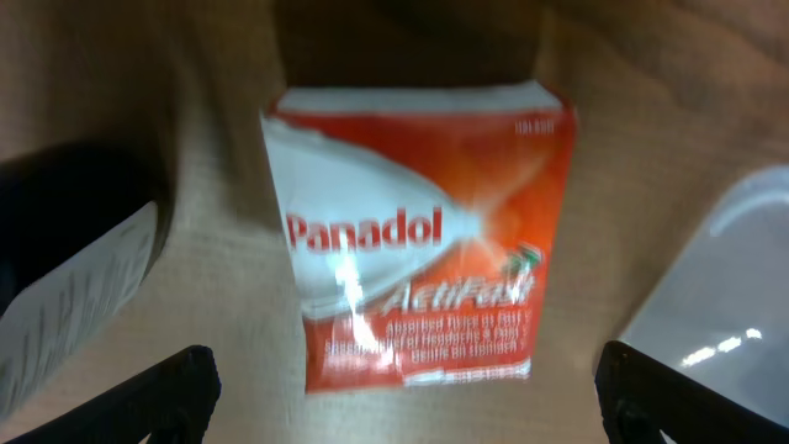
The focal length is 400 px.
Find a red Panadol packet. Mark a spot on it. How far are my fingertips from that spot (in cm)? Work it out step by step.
Where the fingertips would meet: pixel (393, 364), depth ≈ 9.5 cm
Red Panadol packet: pixel (421, 172), depth ≈ 9.0 cm
Ahead = object depth - fingertip depth = 9.0 - 9.5 = -0.5 cm
Right of the fingertips ≈ 0.6 cm
Down from the fingertips ≈ -4.5 cm
Straight-line distance = sqrt(ahead^2 + right^2 + down^2) = sqrt((-0.5)^2 + 0.6^2 + (-4.5)^2) = 4.6 cm
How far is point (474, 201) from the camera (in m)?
0.10
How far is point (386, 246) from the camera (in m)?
0.10
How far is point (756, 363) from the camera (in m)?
0.18
